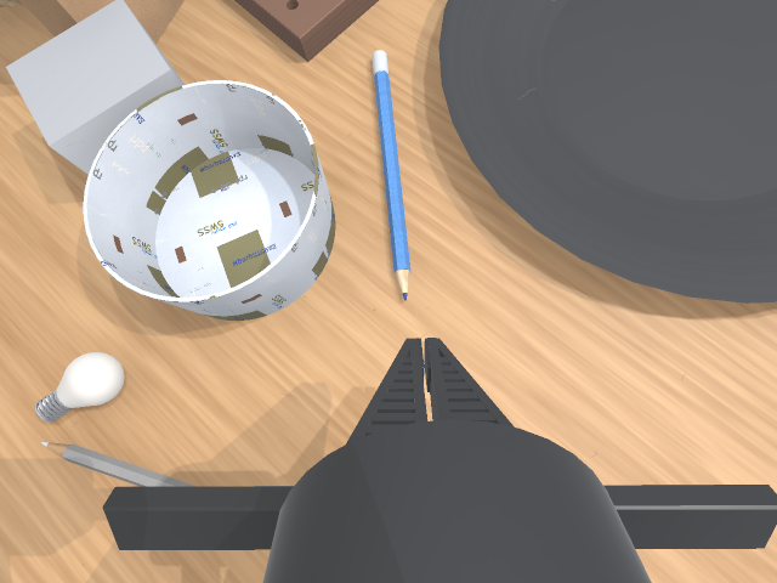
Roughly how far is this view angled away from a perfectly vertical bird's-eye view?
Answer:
About 16°
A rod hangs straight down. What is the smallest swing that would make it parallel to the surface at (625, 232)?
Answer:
About 69°
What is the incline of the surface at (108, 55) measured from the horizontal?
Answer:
About 0°
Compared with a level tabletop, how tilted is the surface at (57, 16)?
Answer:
About 90°
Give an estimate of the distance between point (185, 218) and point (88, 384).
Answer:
About 0.094 metres
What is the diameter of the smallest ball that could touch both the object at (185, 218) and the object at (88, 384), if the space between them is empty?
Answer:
About 0.038 metres
